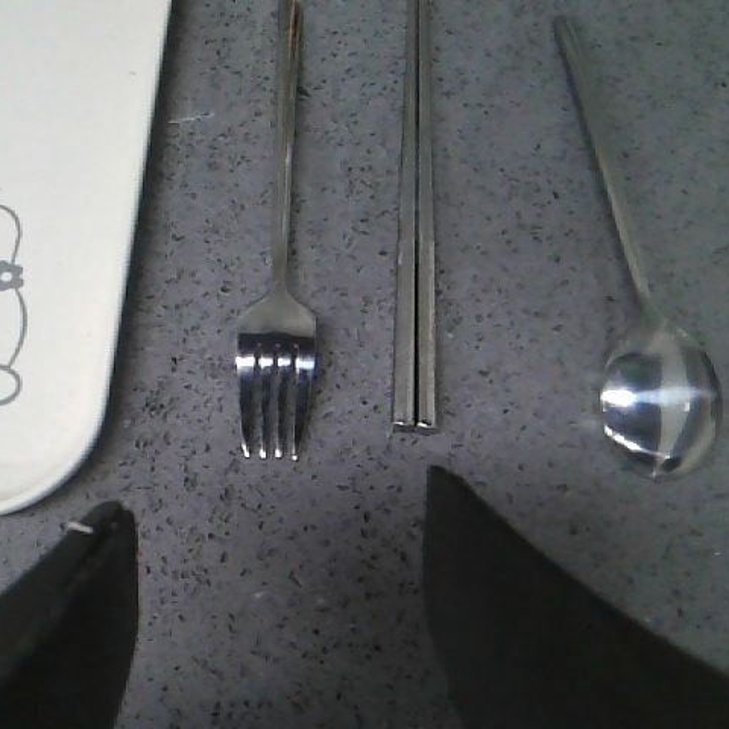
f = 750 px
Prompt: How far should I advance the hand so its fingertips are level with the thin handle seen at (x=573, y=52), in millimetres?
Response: 215 mm

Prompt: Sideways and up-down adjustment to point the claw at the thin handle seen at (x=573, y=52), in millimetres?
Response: Right 112 mm; up 75 mm

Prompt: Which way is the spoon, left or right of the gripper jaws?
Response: Right

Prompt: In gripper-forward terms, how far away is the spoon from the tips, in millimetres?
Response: 117 mm

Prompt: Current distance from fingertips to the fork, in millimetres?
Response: 119 mm

